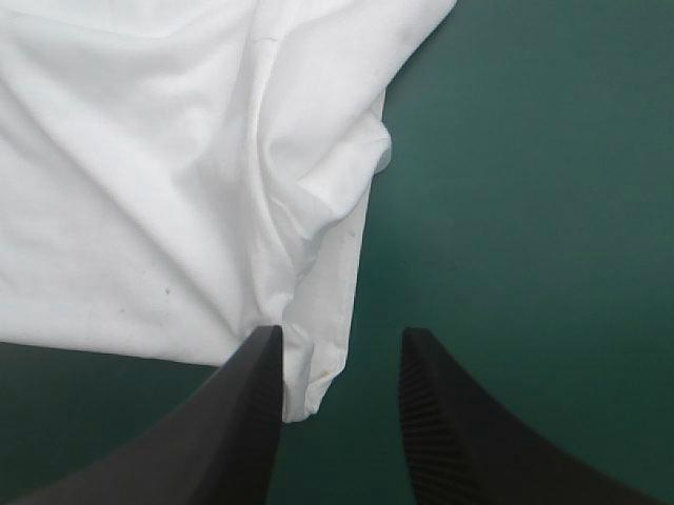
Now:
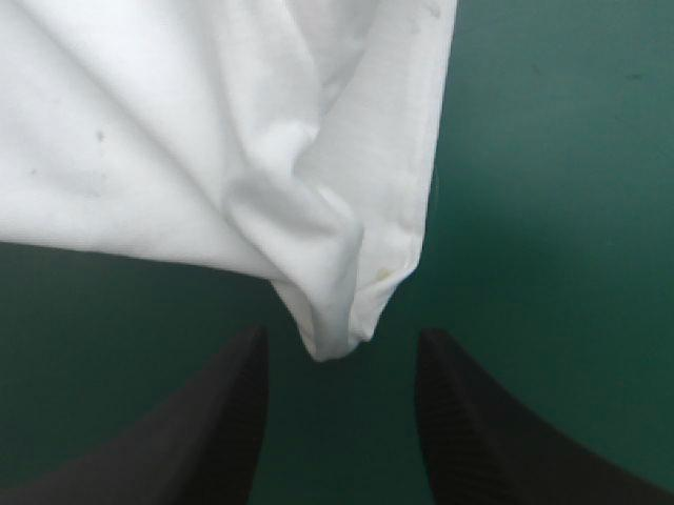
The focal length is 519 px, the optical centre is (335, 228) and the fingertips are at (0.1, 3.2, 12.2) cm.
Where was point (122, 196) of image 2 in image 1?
[177, 325]
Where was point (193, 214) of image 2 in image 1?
[219, 336]
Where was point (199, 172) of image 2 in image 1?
[226, 313]
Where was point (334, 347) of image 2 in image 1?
[295, 414]
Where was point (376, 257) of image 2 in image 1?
[321, 363]
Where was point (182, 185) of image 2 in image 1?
[214, 320]
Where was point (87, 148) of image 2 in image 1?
[159, 298]
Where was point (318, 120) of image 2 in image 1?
[293, 291]
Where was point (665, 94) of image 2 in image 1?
[467, 277]
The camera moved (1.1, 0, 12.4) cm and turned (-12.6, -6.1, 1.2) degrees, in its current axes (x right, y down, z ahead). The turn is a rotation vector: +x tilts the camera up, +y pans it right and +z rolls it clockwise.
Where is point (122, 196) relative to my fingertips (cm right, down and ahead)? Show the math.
Same point in image 1: (177, 325)
Lens distortion: small
Corrected for the turn = (177, 325) rotated by (12.6, 6.1, -1.2) degrees = (239, 211)
Disparity in x = 239 − 122 = 117 px
Pixels from centre = 239 − 335 = -96 px
Depth = (focal length × move right − pixels from centre × move ahead) / disparity = (519 × 1.1 − (-96) × 12.4) / 117 = (570.9 − (-1190.4)) / 117 = 1761.3 / 117 = 15.1 cm
Right of the camera = (x − centre x) × depth / focal length = (122 − 335) × 15.1 / 519 = -6.2 cm
Down from the camera = (y − centre y) × depth / focal length = (196 − 228) × 15.1 / 519 = -0.9 cm
From the fingertips = (right, down, depth) − fingertips = (-6.2, -0.9, 15.1) − (0.1, 3.2, 12.2) = (-6.3, -4.1, 2.9) cm
Between the fingers? no
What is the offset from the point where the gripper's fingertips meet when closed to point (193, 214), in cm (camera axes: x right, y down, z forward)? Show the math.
Same point in image 1: (219, 336)
Lens distortion: small
Corrected for the turn = (219, 336) rotated by (12.6, 6.1, -1.2) degrees = (279, 221)
Disparity in x = 279 − 193 = 86 px
Pixels from centre = 279 − 335 = -56 px
Depth = (focal length × move right − pixels from centre × move ahead) / disparity = (519 × 1.1 − (-56) × 12.4) / 86 = (570.9 − (-694.4)) / 86 = 1265.3 / 86 = 14.7 cm
Right of the camera = (x − centre x) × depth / focal length = (193 − 335) × 14.7 / 519 = -4.0 cm
Down from the camera = (y − centre y) × depth / focal length = (214 − 228) × 14.7 / 519 = -0.4 cm
From the fingertips = (right, down, depth) − fingertips = (-4.0, -0.4, 14.7) − (0.1, 3.2, 12.2) = (-4.1, -3.6, 2.5) cm
Between the fingers? no
